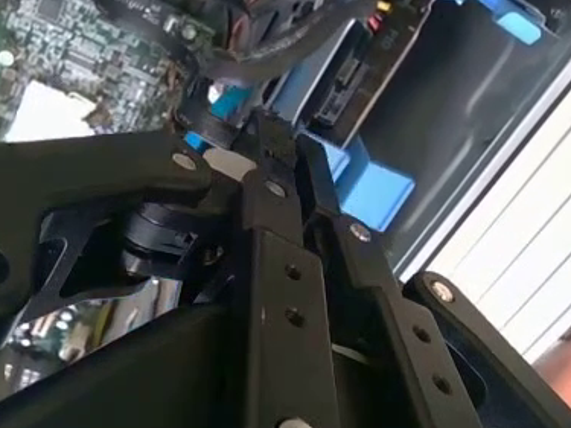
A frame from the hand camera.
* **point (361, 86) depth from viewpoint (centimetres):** 22
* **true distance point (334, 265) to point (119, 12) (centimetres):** 25
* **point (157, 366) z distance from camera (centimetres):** 8
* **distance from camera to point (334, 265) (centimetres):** 11
